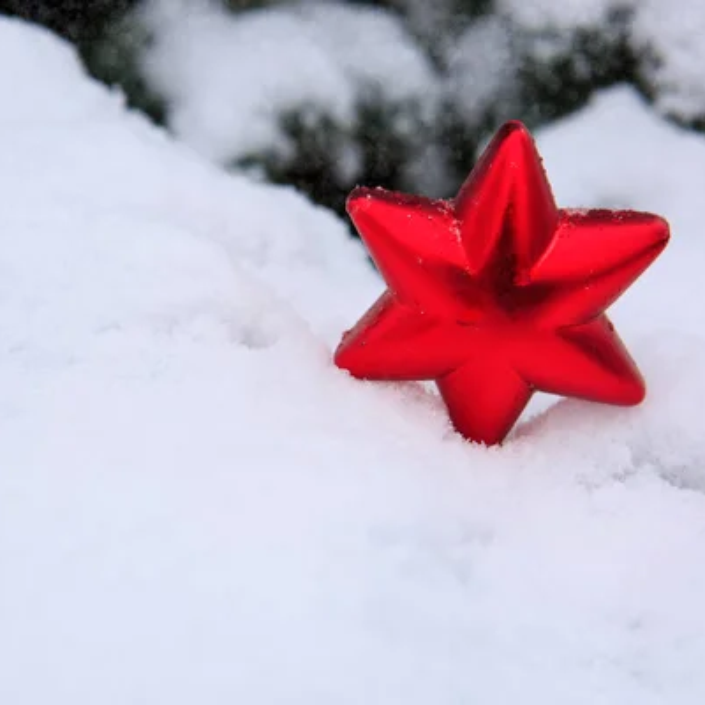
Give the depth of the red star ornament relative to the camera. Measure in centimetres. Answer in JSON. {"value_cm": 35.2}
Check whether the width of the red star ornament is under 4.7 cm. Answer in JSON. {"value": false}
